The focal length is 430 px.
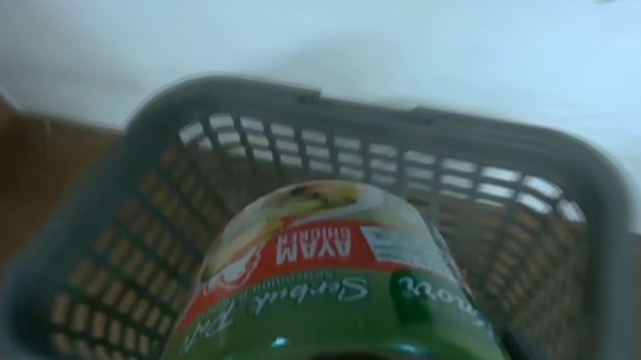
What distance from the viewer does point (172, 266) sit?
1.618 feet

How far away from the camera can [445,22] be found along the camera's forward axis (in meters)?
0.43

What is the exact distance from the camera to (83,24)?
64.0 centimetres

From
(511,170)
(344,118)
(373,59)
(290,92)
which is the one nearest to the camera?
(511,170)

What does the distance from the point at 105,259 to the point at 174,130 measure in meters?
0.15

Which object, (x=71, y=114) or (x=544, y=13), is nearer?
(x=544, y=13)

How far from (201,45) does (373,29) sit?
0.815 feet

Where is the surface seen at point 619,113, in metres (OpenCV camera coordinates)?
(0.314, -0.070, 0.432)

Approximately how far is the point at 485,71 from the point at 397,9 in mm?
115

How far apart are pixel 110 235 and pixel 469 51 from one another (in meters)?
0.41

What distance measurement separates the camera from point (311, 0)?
465 mm

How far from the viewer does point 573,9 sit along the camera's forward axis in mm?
372

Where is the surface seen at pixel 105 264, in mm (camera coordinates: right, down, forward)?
(-204, 81, 413)

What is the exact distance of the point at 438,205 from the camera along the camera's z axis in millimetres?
439

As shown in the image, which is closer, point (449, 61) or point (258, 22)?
point (449, 61)

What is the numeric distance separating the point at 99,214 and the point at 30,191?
54.4 centimetres

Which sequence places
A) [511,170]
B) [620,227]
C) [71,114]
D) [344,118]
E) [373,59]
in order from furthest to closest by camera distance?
[71,114]
[373,59]
[344,118]
[511,170]
[620,227]

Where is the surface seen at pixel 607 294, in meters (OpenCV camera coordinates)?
(0.182, 0.073, 0.256)

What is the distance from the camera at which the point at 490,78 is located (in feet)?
1.50

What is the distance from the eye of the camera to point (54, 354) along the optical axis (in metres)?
0.33

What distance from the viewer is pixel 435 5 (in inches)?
16.42

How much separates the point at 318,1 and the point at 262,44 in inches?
4.25

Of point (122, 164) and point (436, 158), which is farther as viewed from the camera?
point (122, 164)
